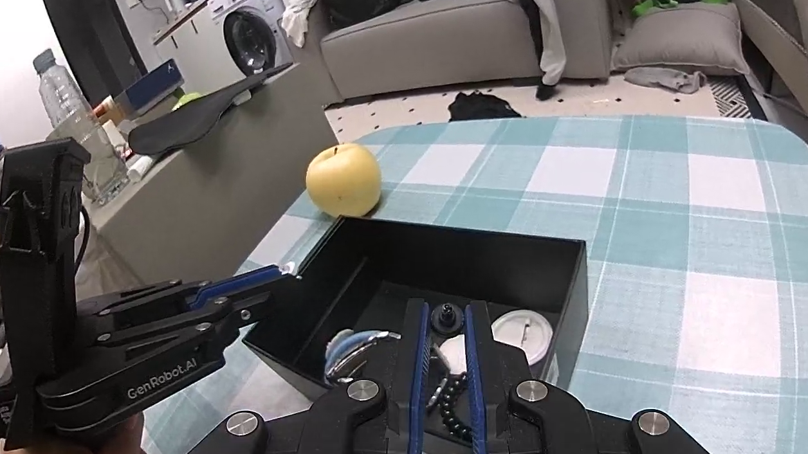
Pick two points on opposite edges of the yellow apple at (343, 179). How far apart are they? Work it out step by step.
Physical size ~ 7.3 cm
Endpoints: (305, 179), (380, 179)
Apparent size = 380 - 305 = 75 px
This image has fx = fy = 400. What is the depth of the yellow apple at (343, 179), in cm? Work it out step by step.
Depth = focal length * physical size / apparent size = 400 * 7.3 / 75 = 38.9 cm
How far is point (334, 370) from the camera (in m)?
0.234
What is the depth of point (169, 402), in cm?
26.3
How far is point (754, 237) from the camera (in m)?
0.233
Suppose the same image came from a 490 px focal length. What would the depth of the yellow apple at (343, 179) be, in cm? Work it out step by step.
Depth = focal length * physical size / apparent size = 490 * 7.3 / 75 = 47.7 cm
